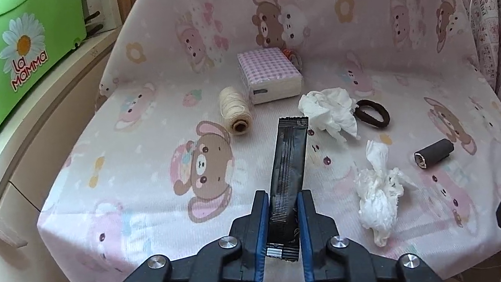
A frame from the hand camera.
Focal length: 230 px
With the camera held level facing north, which way from centre lies the dark roll at (432, 153), west or east? -> east
After turning the picture upside down, would the checked tissue pack at (268, 75) end up nearer the top edge than the pink cloth-covered seat at (137, 172)? -> no
Suppose the frame were flipped horizontally; would the pink cloth-covered seat at (137, 172) then be rightward of the long black wrapper at (289, 164)? -> yes
If this photo were rotated a quarter turn clockwise, would the checked tissue pack at (268, 75) end up above or below the pink cloth-covered seat at (137, 172)? -> below
At a constant speed, which of the long black wrapper at (289, 164) or the checked tissue pack at (268, 75) would the camera reach later if heading straight for it? -> the checked tissue pack
Spin the picture half a turn in its own plane. Which side of the checked tissue pack at (268, 75) is the dark roll at (432, 153) on then, left or right? -> left
